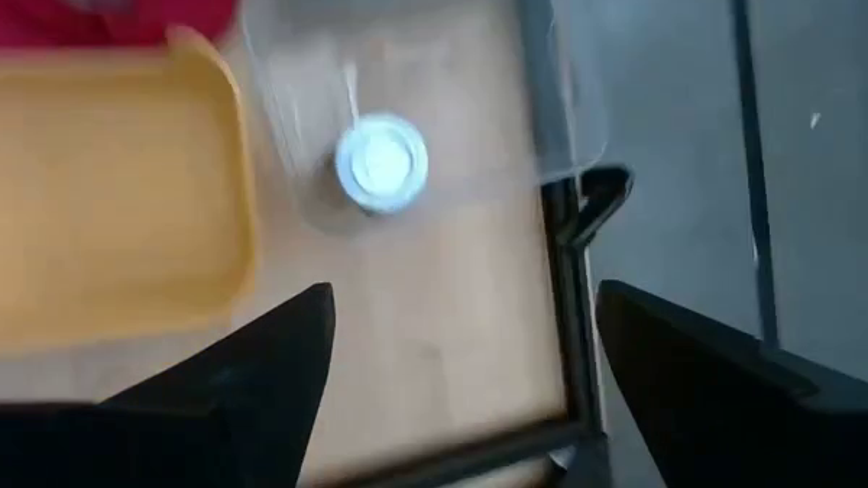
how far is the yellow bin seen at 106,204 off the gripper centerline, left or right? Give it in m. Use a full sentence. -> With respect to the gripper tips, the lateral displacement of the yellow bin seen at 106,204 is 0.207 meters left.
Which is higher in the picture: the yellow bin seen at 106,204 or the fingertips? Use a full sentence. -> In the picture, the yellow bin seen at 106,204 appears higher than the fingertips.
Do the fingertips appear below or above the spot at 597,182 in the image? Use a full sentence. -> The fingertips appear below the spot at 597,182 in the image.
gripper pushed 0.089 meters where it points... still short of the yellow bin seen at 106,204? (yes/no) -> yes
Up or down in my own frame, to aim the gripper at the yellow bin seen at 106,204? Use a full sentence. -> For pointing at the yellow bin seen at 106,204, the required vertical shift in the gripper frame is down.
